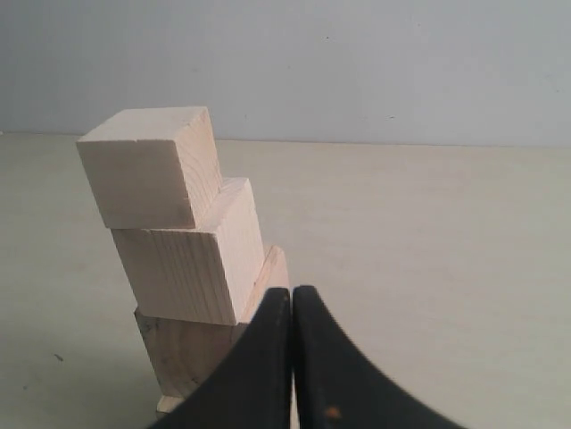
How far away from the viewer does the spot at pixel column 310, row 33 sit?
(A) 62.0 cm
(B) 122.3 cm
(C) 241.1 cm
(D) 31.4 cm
(A)
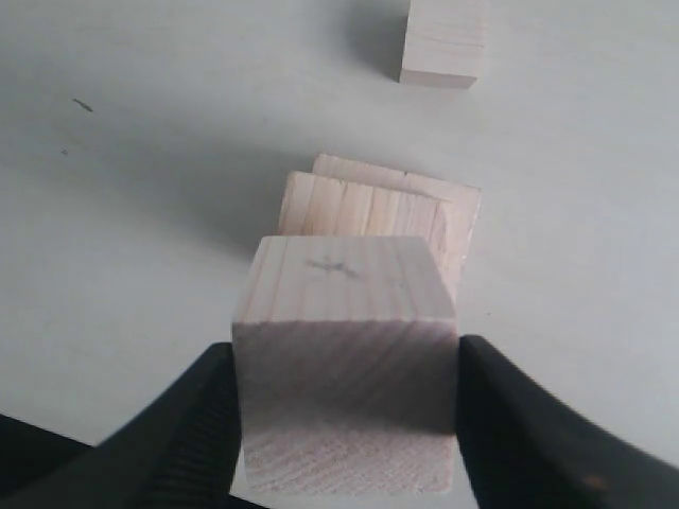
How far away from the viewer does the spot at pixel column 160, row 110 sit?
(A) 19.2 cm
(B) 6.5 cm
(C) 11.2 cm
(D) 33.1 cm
(D)
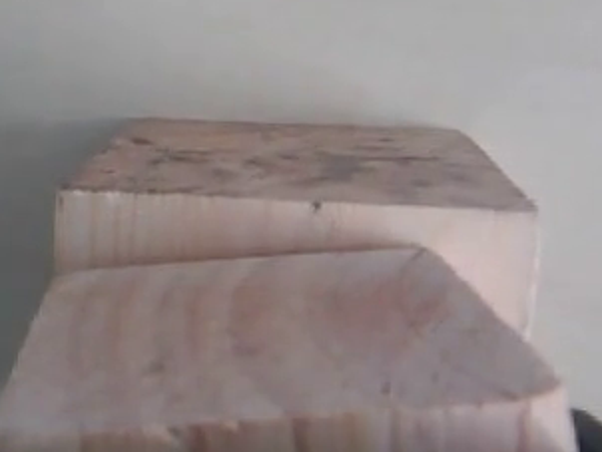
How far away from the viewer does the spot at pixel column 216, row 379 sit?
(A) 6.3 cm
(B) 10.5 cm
(B)
